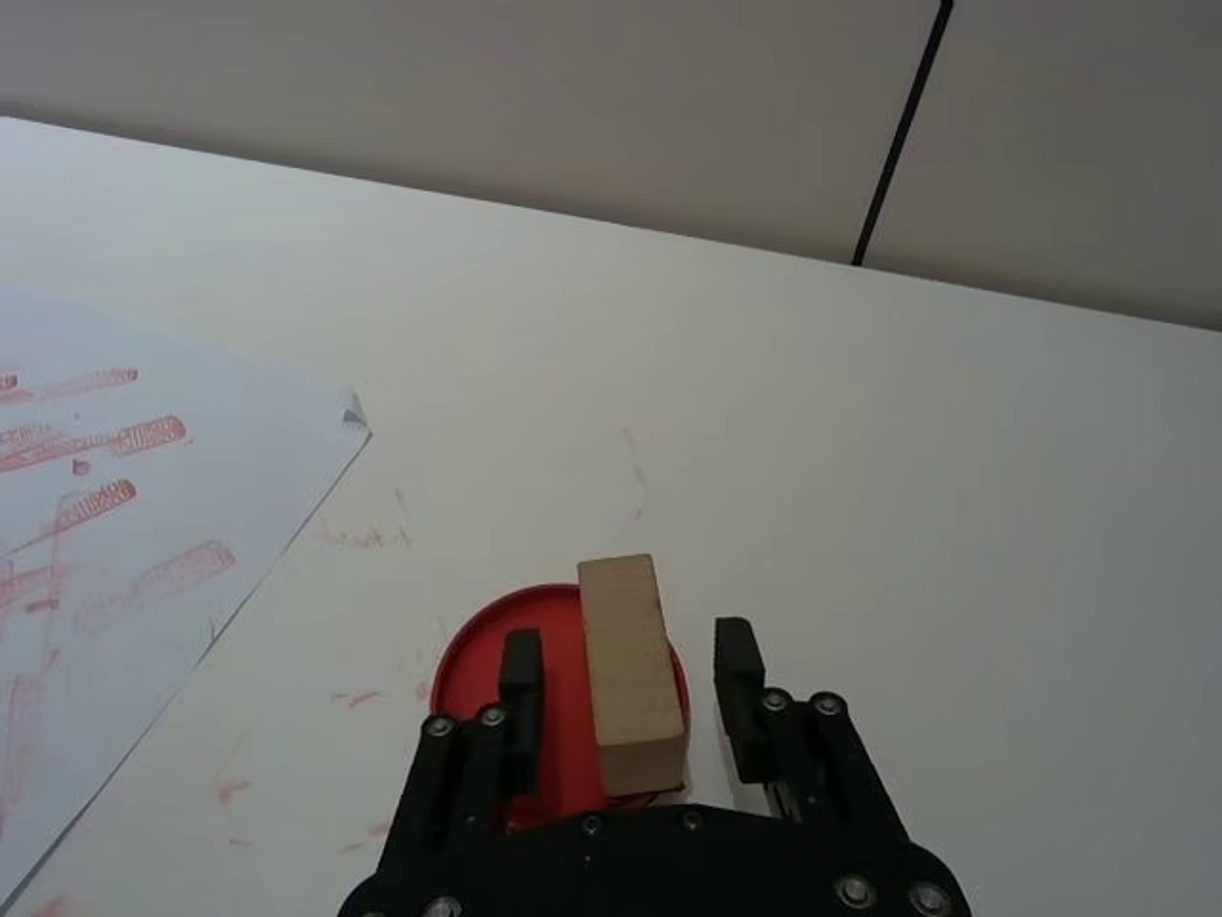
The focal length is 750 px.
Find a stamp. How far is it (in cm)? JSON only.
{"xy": [631, 658], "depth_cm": 16.1}
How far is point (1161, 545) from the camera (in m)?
0.23
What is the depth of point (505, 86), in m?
0.32
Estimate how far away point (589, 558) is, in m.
0.23
